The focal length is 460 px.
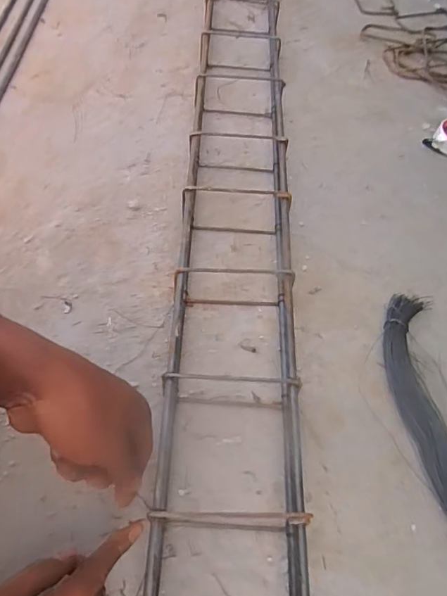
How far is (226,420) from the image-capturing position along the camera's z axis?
0.52 meters

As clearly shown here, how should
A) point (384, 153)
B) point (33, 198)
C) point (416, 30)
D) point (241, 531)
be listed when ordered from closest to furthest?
point (241, 531) < point (33, 198) < point (384, 153) < point (416, 30)

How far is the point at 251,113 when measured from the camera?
0.83m

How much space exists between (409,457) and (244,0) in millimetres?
1004

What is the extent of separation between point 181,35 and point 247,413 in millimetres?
832

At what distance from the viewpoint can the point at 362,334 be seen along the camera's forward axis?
1.917 feet

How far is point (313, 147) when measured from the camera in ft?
2.60

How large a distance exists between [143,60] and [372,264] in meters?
0.61

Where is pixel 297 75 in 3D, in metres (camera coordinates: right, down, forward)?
(0.144, -0.433, 0.899)

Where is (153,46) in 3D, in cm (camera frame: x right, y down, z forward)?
(-14.2, -50.8, 93.5)

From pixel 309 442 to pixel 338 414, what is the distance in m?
0.05

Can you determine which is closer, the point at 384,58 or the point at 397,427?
the point at 397,427

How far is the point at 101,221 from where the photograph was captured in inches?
26.38

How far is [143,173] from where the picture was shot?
725 mm

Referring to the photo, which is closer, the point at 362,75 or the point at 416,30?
the point at 362,75

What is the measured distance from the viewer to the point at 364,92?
880mm

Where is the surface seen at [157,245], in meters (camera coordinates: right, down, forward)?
(-0.092, -0.073, 0.647)

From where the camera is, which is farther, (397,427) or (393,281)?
(393,281)

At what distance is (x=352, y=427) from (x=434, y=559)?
0.472 ft

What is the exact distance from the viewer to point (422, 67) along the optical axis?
0.91 m

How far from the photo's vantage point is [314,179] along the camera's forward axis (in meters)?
0.74

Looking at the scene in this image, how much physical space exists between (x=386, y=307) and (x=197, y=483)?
1.058ft

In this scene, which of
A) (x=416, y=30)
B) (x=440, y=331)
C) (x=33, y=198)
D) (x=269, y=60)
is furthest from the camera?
(x=416, y=30)
